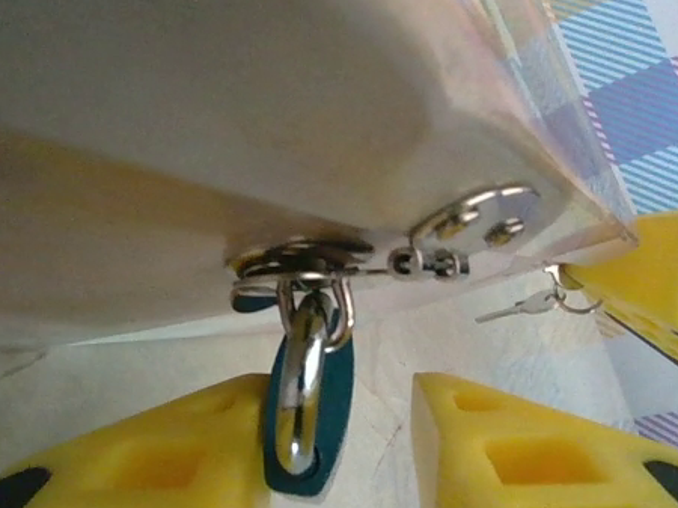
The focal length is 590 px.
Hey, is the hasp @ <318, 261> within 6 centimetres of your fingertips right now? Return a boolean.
true

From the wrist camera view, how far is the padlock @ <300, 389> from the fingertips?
2.0 centimetres.

